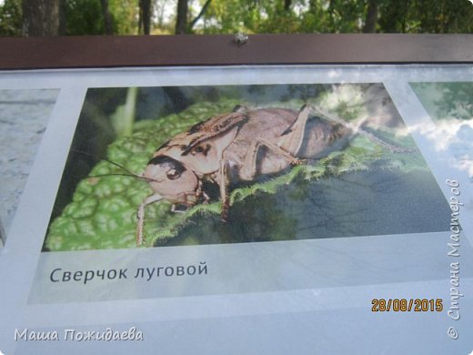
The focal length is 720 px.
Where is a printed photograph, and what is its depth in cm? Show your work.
Location: (239, 167)
Edges: (65, 173), (425, 162)
Apparent size = √((425 − 65)² + (173 − 162)²) = 360 px
Actual size ≈ 29.0 cm
Distance from the camera = focal length × actual size ÷ apparent size = 720 × 29.0 ÷ 360 = 58.0 cm
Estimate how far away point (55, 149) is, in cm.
58.6
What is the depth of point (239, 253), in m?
0.531
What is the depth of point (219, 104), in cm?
62.7
